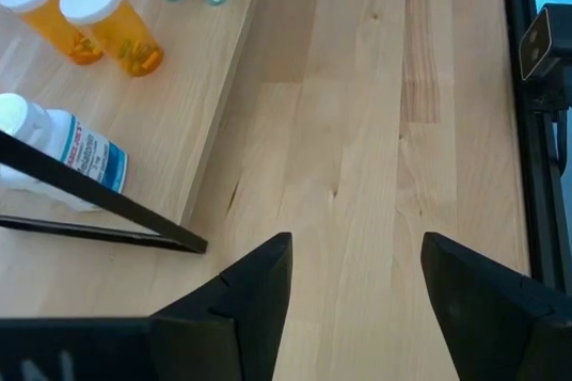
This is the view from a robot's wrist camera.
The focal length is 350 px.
Query: Moving the white cap at (84, 13) which way, right or left, would make it more off-centre in the picture?
Result: Left
Query: Pushed sideways the long way to the frame's border, which border does the white cap at (84, 13) hit, right or left?
Result: Right
